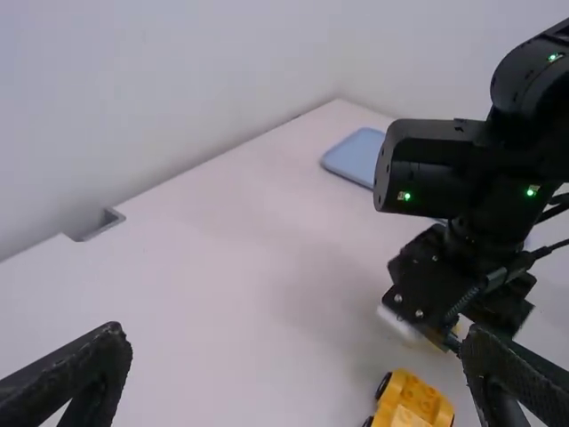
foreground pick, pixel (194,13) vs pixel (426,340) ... Pixel (426,340).
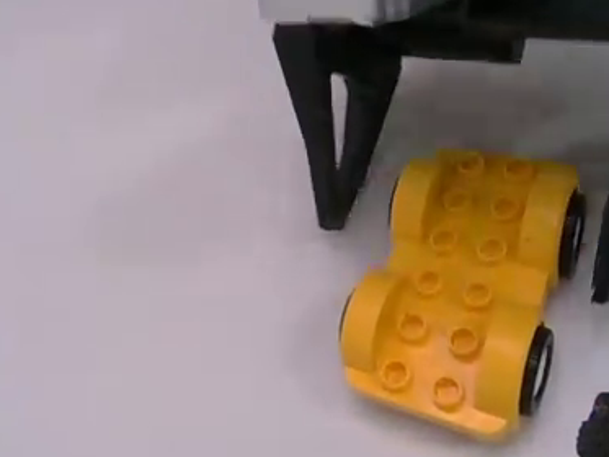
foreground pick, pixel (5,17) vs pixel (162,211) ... Pixel (162,211).
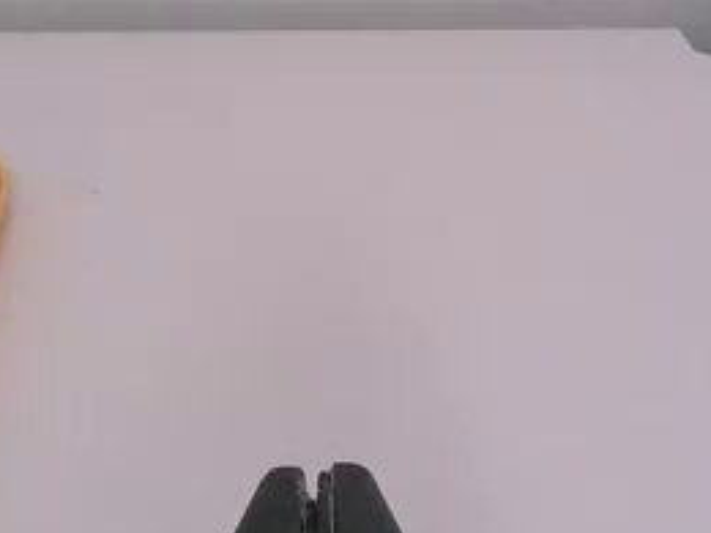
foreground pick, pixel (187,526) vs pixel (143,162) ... Pixel (187,526).
